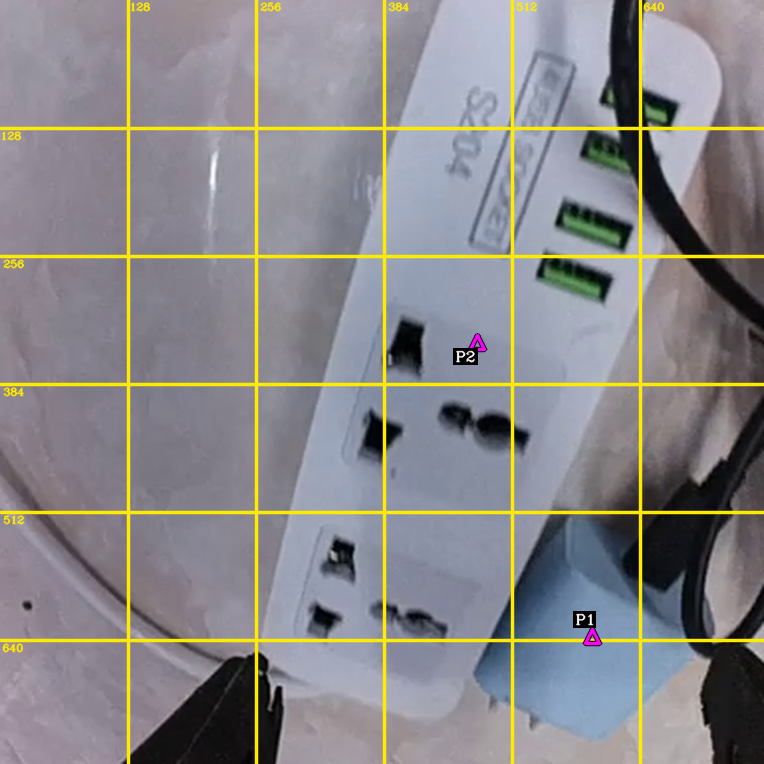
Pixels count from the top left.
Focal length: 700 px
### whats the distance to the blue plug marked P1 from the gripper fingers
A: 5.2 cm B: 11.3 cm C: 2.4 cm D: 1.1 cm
A

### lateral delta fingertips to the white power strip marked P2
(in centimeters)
Left 0.1 cm

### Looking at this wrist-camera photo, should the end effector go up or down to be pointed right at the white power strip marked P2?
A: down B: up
B

